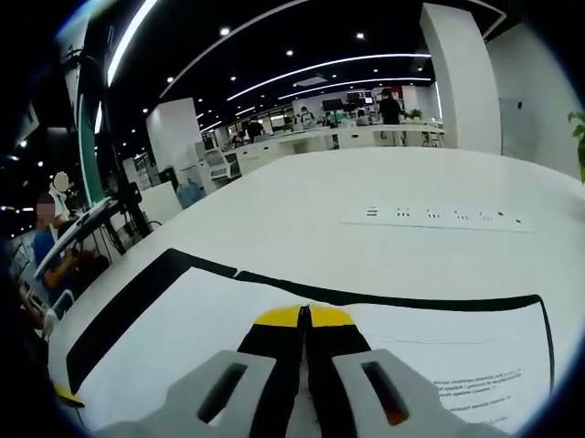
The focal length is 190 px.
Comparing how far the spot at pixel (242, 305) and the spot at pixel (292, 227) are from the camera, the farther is the spot at pixel (292, 227).
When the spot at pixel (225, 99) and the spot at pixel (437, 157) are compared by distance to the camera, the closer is the spot at pixel (437, 157).
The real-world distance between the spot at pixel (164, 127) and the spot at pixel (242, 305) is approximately 489.7 centimeters.
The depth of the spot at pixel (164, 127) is 318.9 centimeters.
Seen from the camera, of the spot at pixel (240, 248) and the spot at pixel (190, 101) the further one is the spot at pixel (190, 101).
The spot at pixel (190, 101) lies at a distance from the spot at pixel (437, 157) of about 525.8 centimeters.
